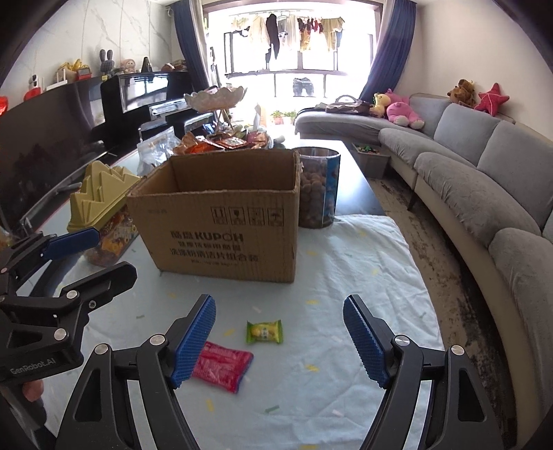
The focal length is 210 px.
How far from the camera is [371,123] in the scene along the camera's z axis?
1.54 meters

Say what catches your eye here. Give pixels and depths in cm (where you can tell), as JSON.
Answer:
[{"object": "small green candy packet", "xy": [264, 332], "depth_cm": 23.1}, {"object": "grey sofa", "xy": [484, 180]}]

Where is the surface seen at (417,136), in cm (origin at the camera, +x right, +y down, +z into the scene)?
(104.0, -76.6, 122.7)

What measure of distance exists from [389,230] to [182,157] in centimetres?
41.3

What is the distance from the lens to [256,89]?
3306 millimetres

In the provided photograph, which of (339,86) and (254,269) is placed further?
(339,86)

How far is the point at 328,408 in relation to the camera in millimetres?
167

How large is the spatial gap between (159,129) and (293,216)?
2.24 metres

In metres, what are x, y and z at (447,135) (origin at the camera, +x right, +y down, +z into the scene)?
(1.402, -0.864, 1.210)

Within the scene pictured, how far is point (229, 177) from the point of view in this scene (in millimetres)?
354

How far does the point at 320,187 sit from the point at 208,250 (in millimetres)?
211

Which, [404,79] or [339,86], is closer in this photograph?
[404,79]

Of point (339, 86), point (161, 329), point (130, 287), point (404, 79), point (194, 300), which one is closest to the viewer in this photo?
point (130, 287)

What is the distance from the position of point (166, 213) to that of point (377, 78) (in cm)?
278.2

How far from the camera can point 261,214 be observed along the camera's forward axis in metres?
0.23

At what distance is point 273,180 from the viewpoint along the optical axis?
13.82 inches

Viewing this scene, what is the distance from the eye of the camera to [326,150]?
0.38 metres

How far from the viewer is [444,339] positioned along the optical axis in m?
0.54
